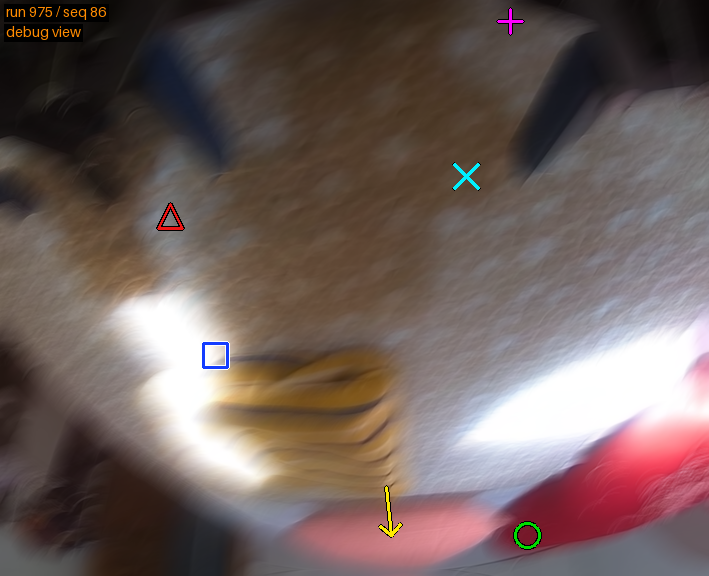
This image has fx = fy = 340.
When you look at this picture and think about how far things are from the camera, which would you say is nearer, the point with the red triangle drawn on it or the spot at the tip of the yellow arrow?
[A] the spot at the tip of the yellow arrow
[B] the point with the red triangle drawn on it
B
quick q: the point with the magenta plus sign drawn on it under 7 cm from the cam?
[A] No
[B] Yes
A
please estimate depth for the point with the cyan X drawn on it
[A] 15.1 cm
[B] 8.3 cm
A
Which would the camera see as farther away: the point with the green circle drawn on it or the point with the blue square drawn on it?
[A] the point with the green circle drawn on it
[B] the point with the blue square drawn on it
A
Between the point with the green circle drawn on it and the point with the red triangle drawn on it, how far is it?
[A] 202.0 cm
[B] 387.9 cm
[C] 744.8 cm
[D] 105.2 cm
D
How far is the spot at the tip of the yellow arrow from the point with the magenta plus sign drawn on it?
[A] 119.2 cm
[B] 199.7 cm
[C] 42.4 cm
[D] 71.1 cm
D
